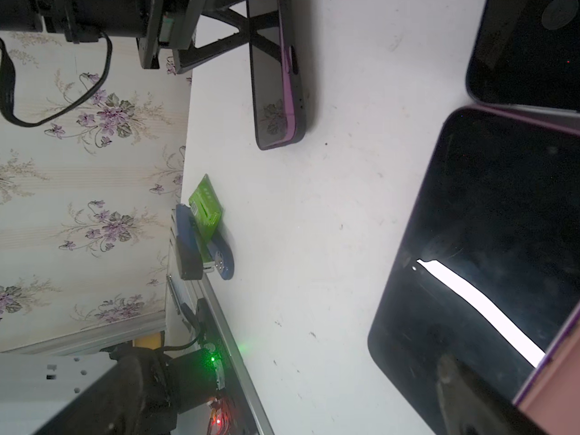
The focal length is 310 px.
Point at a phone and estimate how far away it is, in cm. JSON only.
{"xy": [537, 196], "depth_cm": 11.8}
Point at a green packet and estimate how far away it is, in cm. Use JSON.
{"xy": [206, 209], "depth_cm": 41.0}
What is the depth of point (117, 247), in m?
0.624
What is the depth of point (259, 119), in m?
0.266
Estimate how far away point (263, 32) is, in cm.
25.2
